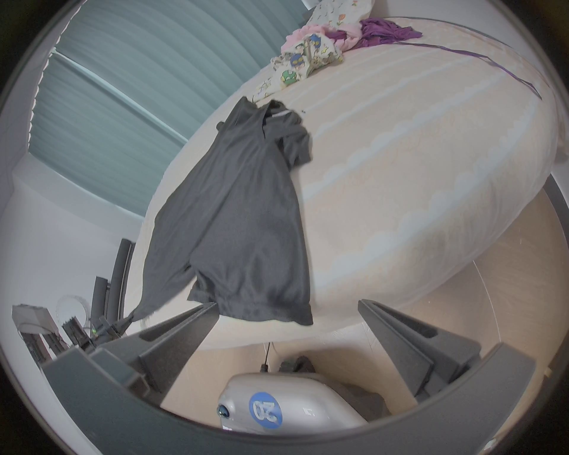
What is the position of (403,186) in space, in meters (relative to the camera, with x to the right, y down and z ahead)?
(0.091, -0.032, 0.097)

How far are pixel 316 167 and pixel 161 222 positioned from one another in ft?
1.774

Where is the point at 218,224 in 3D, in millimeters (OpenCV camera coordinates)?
(-90, -4, 203)

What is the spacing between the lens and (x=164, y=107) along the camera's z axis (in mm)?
1017

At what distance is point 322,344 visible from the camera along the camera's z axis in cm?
41.2

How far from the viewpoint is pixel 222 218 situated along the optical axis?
203 mm

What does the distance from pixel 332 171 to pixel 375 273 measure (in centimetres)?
9.8

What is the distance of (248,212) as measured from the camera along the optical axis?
173 millimetres

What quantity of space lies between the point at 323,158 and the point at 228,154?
0.741 ft

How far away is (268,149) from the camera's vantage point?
0.186m

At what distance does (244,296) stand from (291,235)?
7.4 cm

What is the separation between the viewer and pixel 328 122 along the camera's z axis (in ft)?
0.564

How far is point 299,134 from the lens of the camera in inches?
6.90

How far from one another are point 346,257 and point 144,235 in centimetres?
97.3

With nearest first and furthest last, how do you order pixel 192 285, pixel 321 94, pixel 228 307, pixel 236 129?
pixel 228 307 < pixel 192 285 < pixel 321 94 < pixel 236 129

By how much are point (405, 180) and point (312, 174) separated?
8.7cm

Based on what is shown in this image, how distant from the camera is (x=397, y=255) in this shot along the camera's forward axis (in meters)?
0.092

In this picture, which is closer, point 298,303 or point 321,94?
point 298,303

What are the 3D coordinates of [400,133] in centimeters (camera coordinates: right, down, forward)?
(11.0, -9.0, 11.0)

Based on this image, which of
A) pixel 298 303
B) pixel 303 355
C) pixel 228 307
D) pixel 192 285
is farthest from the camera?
pixel 303 355

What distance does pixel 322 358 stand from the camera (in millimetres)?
394

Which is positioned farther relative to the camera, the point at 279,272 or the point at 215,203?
the point at 215,203

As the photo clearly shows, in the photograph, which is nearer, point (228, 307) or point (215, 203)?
point (228, 307)
